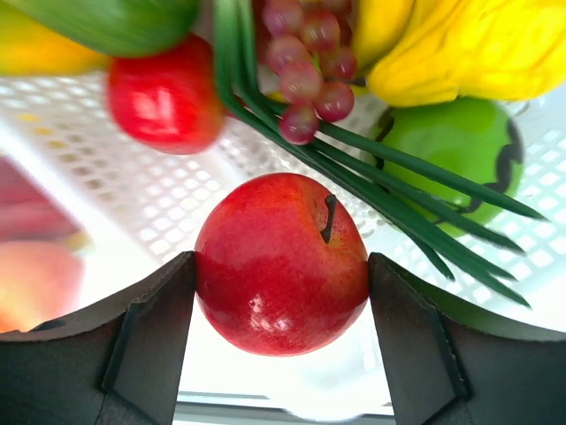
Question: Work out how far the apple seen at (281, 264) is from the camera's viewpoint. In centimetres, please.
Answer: 12.2

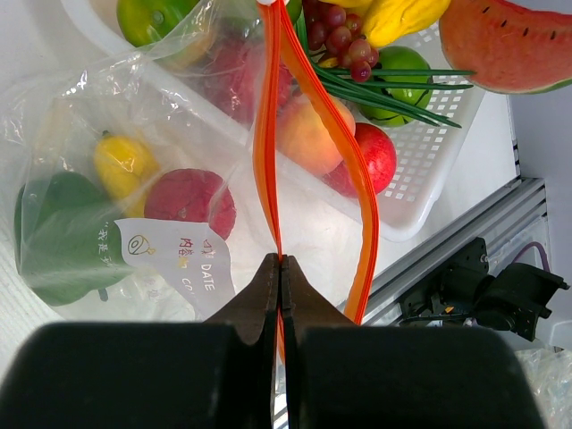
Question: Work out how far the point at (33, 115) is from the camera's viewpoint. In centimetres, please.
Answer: 26.9

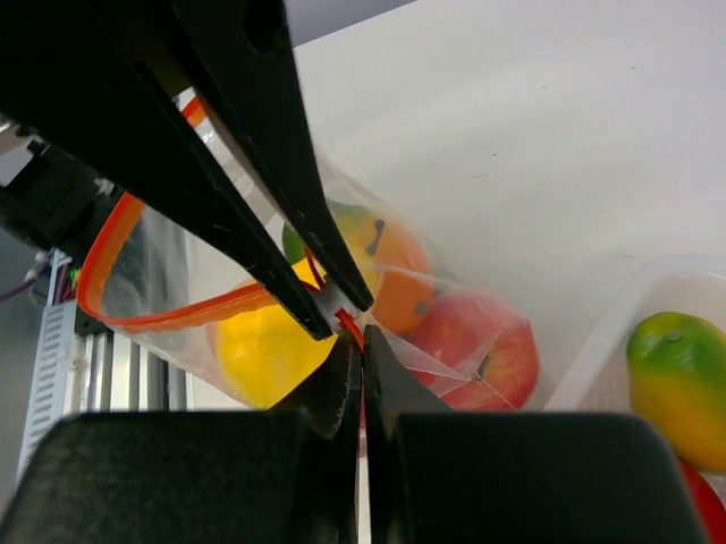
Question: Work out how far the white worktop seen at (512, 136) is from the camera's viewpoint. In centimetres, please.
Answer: 45.3

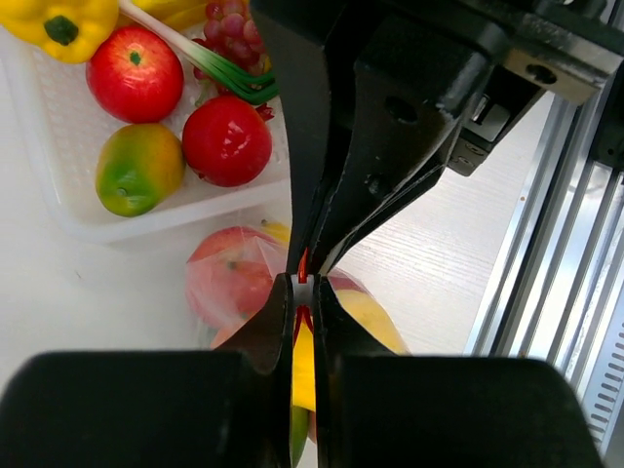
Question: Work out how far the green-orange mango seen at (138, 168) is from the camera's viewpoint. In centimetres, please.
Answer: 28.0

